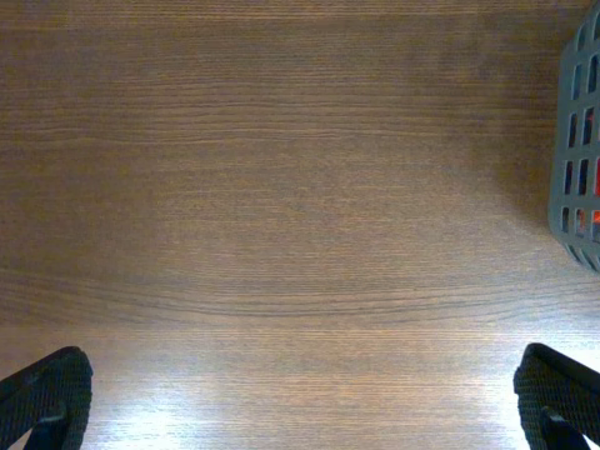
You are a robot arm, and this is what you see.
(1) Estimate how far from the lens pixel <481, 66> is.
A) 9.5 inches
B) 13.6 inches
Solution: B
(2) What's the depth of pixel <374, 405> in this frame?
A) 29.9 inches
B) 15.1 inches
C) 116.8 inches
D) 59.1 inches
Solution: B
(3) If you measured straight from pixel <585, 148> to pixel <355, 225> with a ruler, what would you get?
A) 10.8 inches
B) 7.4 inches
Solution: B
